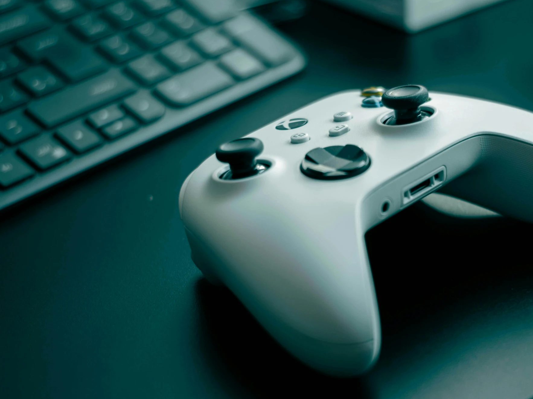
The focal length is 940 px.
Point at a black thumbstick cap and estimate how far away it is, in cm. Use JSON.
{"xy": [241, 155], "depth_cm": 33.6}
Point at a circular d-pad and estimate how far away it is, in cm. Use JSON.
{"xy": [335, 162], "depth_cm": 33.5}
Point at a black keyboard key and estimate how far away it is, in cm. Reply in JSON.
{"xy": [81, 99], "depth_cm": 44.9}
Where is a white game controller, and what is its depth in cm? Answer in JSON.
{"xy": [357, 184], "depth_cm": 32.5}
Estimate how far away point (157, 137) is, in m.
0.457
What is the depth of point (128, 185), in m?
0.434
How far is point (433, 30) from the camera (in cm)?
56.4
